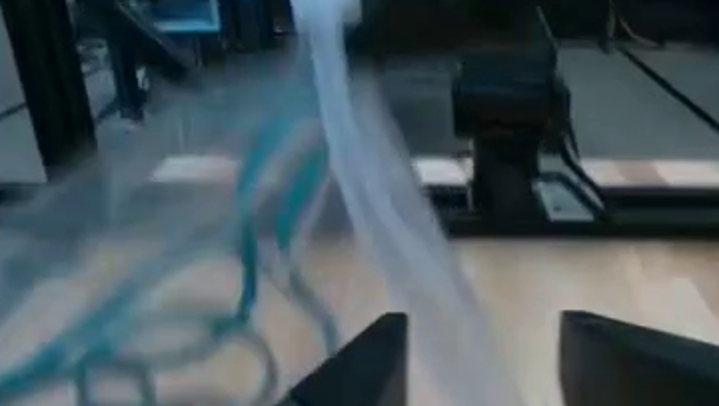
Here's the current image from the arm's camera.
Measured from the camera, the spot at pixel (584, 77) sits behind the spot at pixel (514, 235) by 305 cm.
In this photo, of the spot at pixel (670, 179) and the spot at pixel (42, 101), the one closer to the camera is the spot at pixel (42, 101).
Seen from the camera, the spot at pixel (14, 35) lies at a depth of 50 cm.
The spot at pixel (336, 3) sits 12 cm from the camera.
The camera sees the spot at pixel (522, 89) at a depth of 48 cm.
The Euclidean distance from the spot at pixel (522, 89) to the spot at pixel (14, 35) measures 38 cm.
